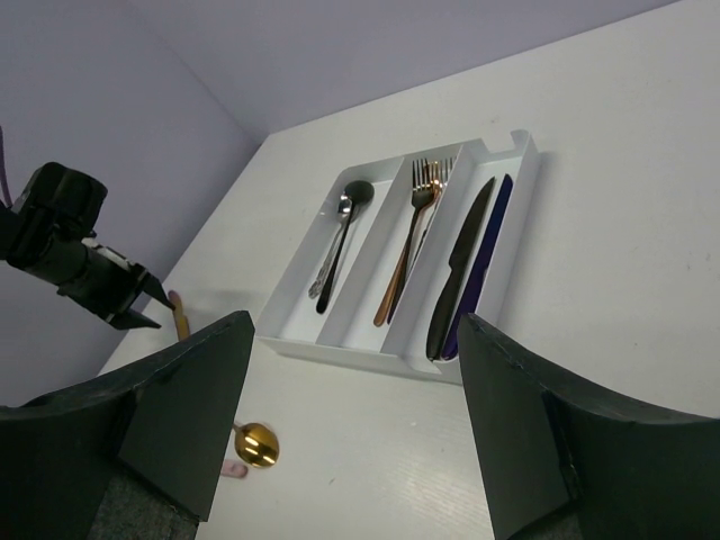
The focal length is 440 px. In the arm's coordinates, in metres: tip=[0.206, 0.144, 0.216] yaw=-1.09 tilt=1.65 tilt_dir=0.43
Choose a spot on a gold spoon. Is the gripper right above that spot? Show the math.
Gold spoon: pixel (257, 442)
Going straight down, the gripper lands at: (546, 497)
Offset right in the picture ≈ -0.249 m
Offset up in the picture ≈ 0.088 m
Picture right, in the arm's axes = (cos(yaw), sin(yaw)) = (cos(-1.09), sin(-1.09)) = (0.462, -0.887)
Picture up, in the arm's axes = (-sin(yaw), cos(yaw)) = (0.887, 0.462)
Move = offset right · picture right + offset up · picture up = -0.249 · (0.462, -0.887) + 0.088 · (0.887, 0.462) = (-0.037, 0.262) m
Target = tip + move = (0.206, 0.144) + (-0.037, 0.262) = (0.169, 0.406) m
Length of the move = √((-0.037)² + 0.262²) = 0.265 m
Lined up (within 0.02 m)? 0.265 ≥ 0.02, so no
